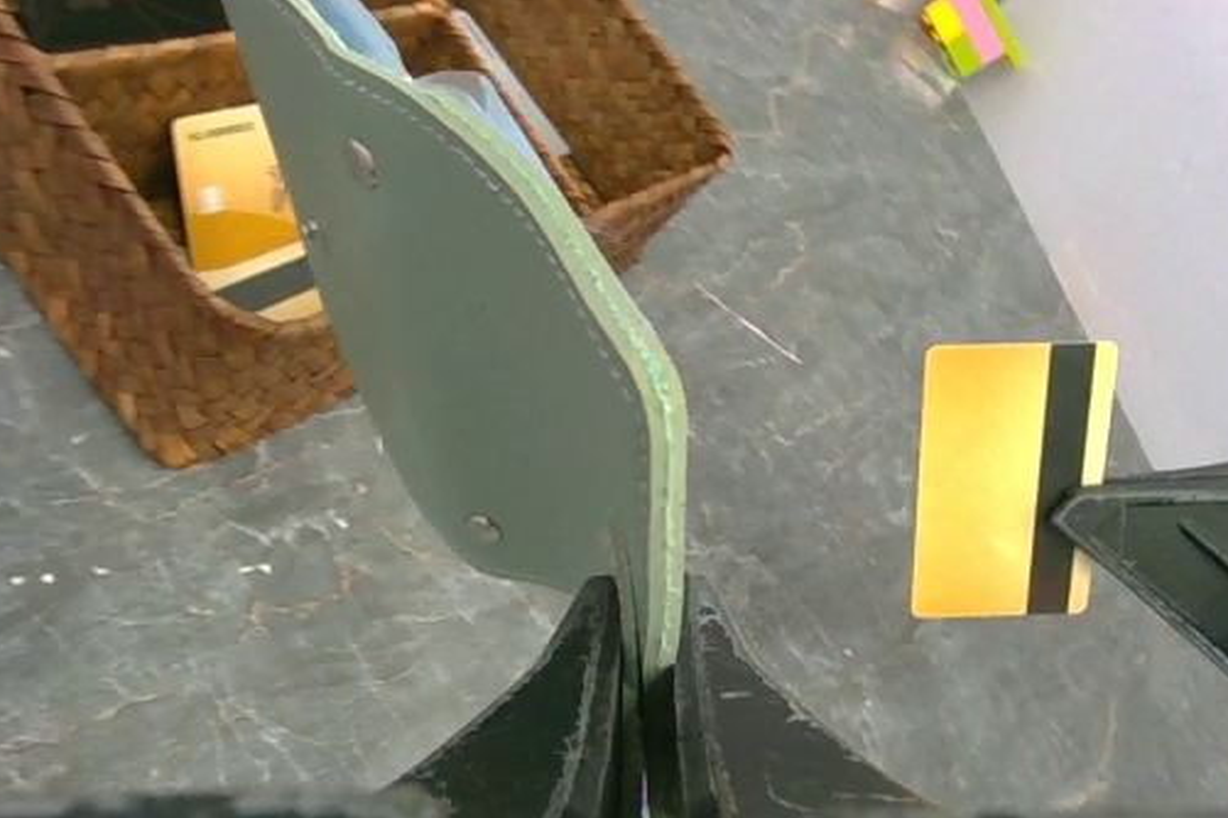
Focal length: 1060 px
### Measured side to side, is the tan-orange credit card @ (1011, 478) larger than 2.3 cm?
Yes.

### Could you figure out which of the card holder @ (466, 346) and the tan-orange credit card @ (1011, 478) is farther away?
The tan-orange credit card.

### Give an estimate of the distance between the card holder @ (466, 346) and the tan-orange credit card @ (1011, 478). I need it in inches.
Around 7.9 in.

